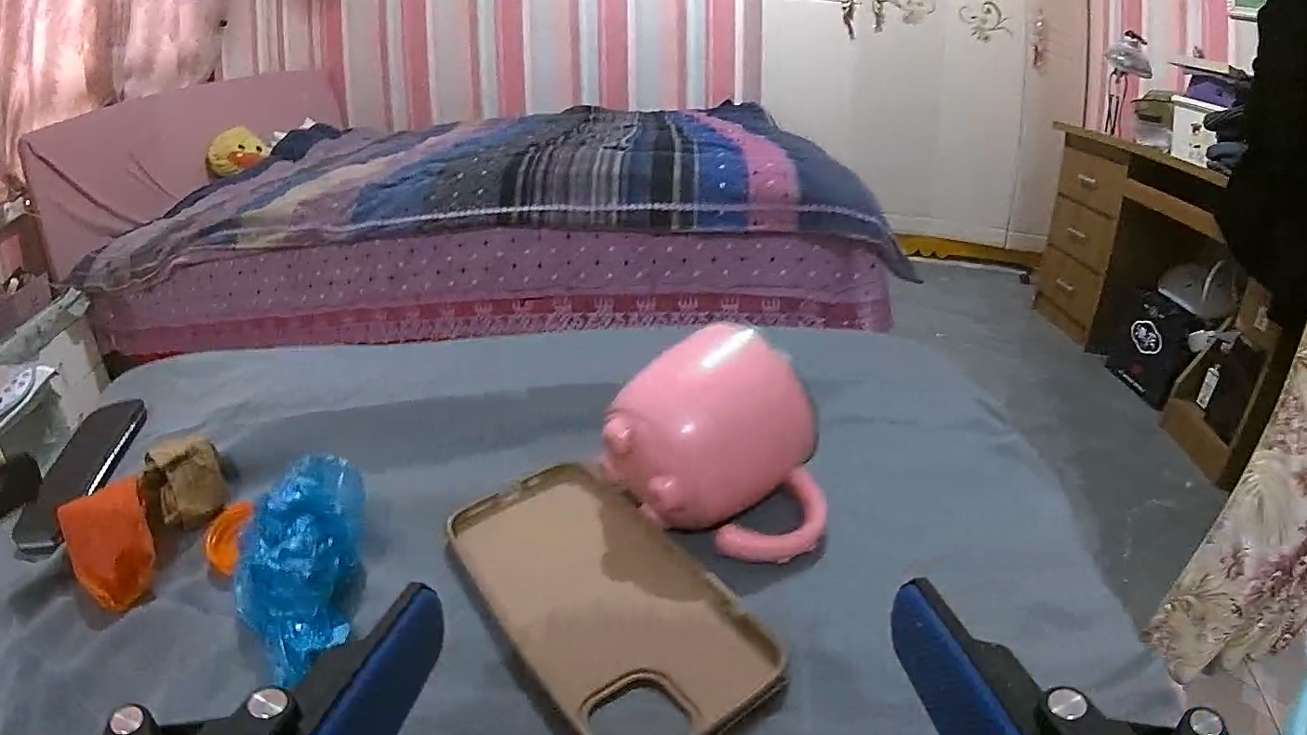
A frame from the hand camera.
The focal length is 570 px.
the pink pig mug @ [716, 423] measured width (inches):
4.1
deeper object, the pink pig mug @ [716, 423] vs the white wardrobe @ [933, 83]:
white wardrobe
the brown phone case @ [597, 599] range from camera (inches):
8.4
